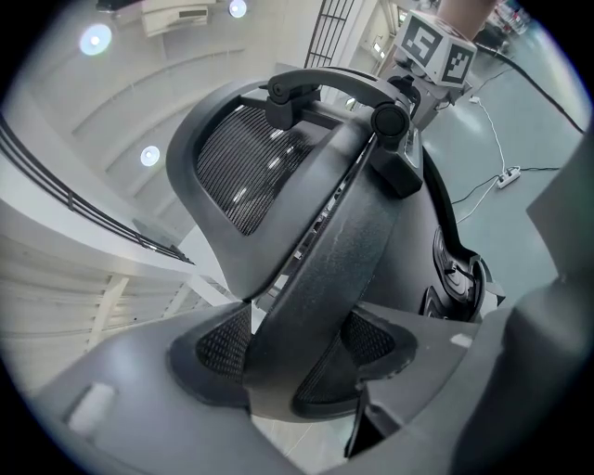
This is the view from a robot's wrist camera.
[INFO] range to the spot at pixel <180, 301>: 2.2 m
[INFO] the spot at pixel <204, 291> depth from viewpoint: 2.1 m
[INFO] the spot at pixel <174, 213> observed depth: 4.4 m
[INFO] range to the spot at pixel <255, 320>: 2.2 m
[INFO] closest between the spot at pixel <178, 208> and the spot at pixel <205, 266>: the spot at pixel <205, 266>
